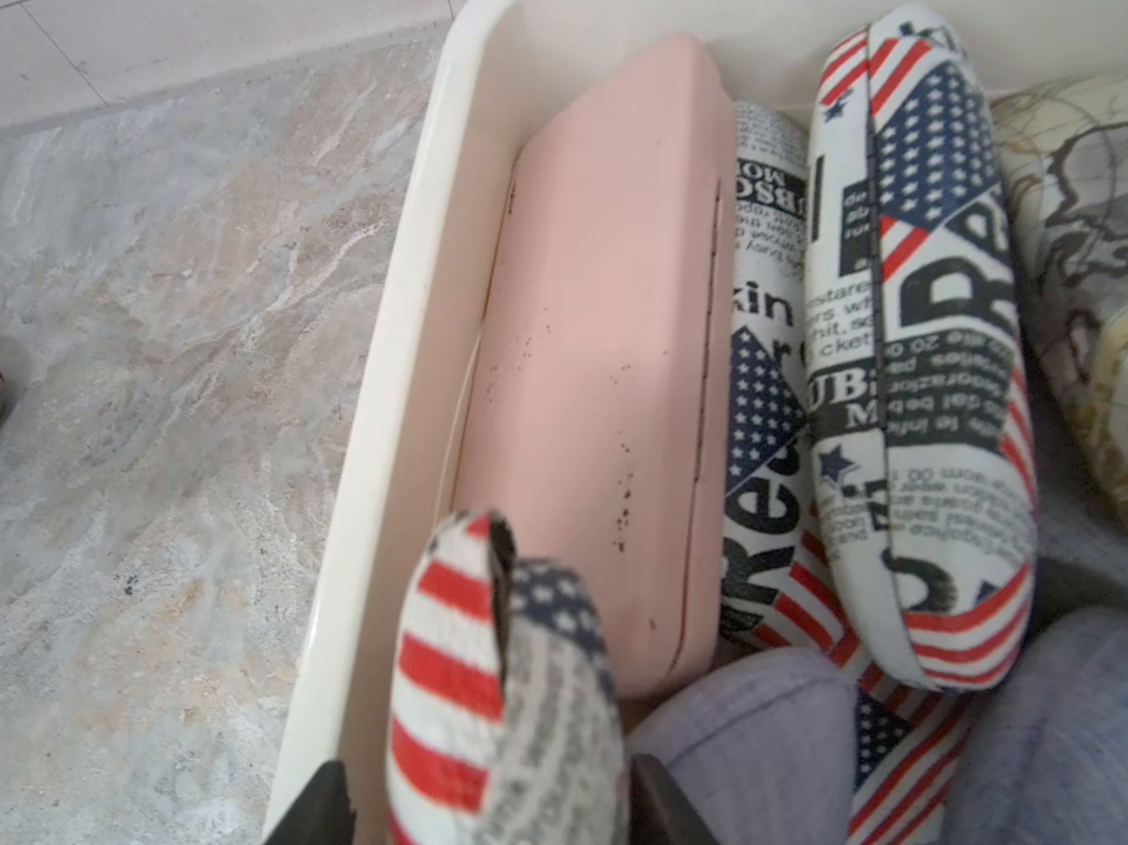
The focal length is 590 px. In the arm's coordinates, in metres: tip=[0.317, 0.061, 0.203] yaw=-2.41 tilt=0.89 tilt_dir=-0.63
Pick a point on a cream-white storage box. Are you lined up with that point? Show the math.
Cream-white storage box: at (395, 328)
Going straight down, the gripper lands at: (483, 784)
Error right in the picture ≈ -0.027 m
Error up in the picture ≈ 0.094 m
Picture right, in the arm's axes = (cos(yaw), sin(yaw)) = (cos(-2.41), sin(-2.41)) = (-0.744, -0.668)
Picture up, in the arm's axes = (-sin(yaw), cos(yaw)) = (0.668, -0.744)
Move = error right × picture right + error up × picture up = -0.027 × (-0.744, -0.668) + 0.094 × (0.668, -0.744) = (0.083, -0.052) m
Target = tip + move = (0.317, 0.061) + (0.083, -0.052) = (0.400, 0.009) m
Distance to move = √(0.083² + (-0.052)²) = 0.098 m
Lined up (within 0.02 m)? 0.098 ≥ 0.02, so no
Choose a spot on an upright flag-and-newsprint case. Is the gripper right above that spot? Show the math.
Upright flag-and-newsprint case: at (504, 729)
Going straight down, the gripper lands at: (483, 784)
Error right in the picture ≈ 0.010 m
Error up in the picture ≈ 0.008 m
Picture right, in the arm's axes = (cos(yaw), sin(yaw)) = (cos(-2.41), sin(-2.41)) = (-0.744, -0.668)
Picture up, in the arm's axes = (-sin(yaw), cos(yaw)) = (0.668, -0.744)
Move = error right × picture right + error up × picture up = 0.010 × (-0.744, -0.668) + 0.008 × (0.668, -0.744) = (-0.002, -0.013) m
Target = tip + move = (0.317, 0.061) + (-0.002, -0.013) = (0.315, 0.048) m
Distance to move = √((-0.002)² + (-0.013)²) = 0.013 m
Lined up (within 0.02 m)? 0.013 < 0.02, so yes
